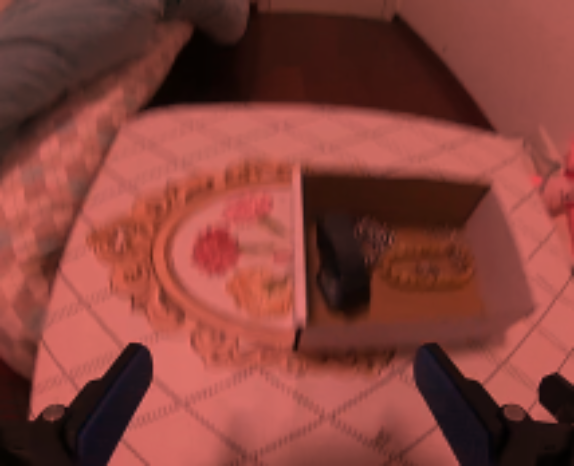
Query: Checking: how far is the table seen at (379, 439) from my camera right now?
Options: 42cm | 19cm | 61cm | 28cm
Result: 19cm
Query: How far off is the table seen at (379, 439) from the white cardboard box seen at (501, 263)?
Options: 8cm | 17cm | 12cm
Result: 17cm
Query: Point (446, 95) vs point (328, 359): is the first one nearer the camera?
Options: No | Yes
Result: No
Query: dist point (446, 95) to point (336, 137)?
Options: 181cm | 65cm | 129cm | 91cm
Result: 129cm
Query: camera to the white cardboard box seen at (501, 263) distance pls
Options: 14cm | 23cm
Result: 23cm
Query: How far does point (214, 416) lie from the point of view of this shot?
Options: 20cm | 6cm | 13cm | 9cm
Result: 20cm
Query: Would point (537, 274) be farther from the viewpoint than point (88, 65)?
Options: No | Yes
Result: No
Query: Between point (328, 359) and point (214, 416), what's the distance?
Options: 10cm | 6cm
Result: 10cm
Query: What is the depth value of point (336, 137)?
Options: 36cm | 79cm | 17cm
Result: 36cm
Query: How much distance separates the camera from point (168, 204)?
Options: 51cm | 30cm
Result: 30cm
